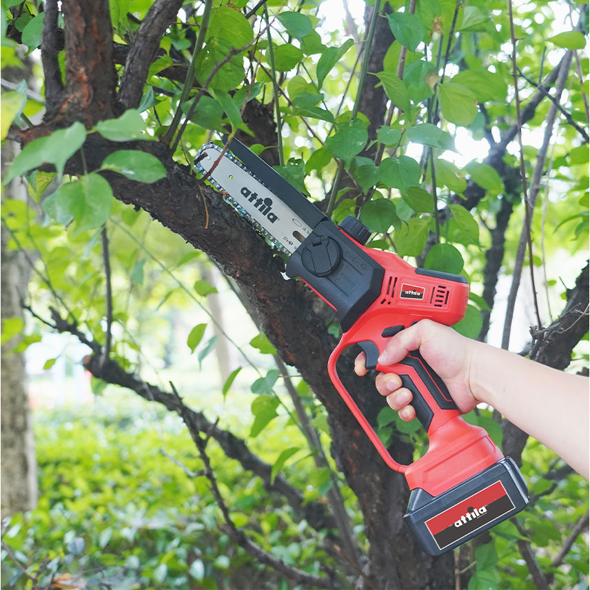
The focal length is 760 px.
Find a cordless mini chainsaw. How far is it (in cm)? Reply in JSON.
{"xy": [367, 322], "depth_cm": 77.4}
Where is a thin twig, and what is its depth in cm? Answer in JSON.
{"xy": [532, 204], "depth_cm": 102.8}
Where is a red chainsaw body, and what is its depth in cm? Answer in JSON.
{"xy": [446, 420], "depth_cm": 77.1}
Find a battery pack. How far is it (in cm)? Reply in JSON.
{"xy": [467, 508], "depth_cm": 73.7}
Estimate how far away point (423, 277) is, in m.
0.750
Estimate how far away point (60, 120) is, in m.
0.605
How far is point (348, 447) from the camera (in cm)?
90.8
